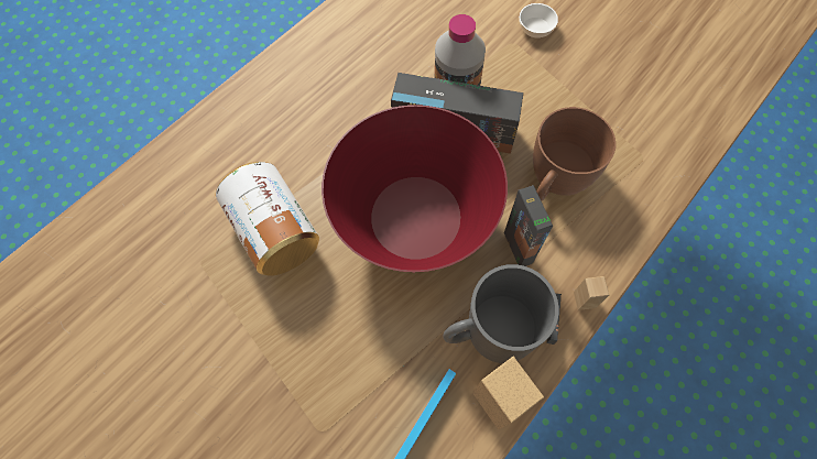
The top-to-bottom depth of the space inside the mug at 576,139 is 7 centimeters.
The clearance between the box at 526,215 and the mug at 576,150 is 3 centimeters.
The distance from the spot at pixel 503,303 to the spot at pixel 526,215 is 12 centimeters.
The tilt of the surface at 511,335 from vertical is 90 degrees.
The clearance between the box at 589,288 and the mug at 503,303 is 5 centimeters.
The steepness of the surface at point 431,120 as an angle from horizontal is 67 degrees.
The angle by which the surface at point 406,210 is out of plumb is 90 degrees.
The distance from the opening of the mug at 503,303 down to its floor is 9 centimeters.
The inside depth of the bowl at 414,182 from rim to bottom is 9 centimeters.
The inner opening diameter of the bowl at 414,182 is 19 centimeters.
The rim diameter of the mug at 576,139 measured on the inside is 8 centimeters.
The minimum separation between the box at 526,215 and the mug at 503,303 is 3 centimeters.
